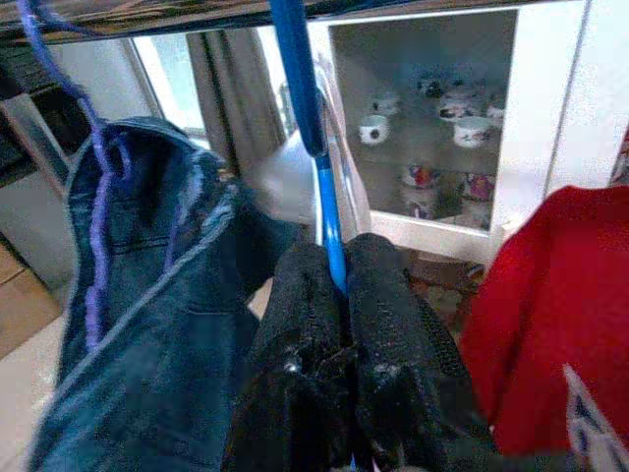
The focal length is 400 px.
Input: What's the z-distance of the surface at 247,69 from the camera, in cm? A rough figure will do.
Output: 118 cm
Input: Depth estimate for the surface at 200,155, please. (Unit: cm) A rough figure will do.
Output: 25 cm
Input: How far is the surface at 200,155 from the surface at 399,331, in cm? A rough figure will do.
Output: 21 cm
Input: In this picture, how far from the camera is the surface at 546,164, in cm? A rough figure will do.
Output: 52 cm
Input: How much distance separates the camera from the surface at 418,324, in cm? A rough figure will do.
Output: 6 cm
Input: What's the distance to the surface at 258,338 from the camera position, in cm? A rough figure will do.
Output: 7 cm
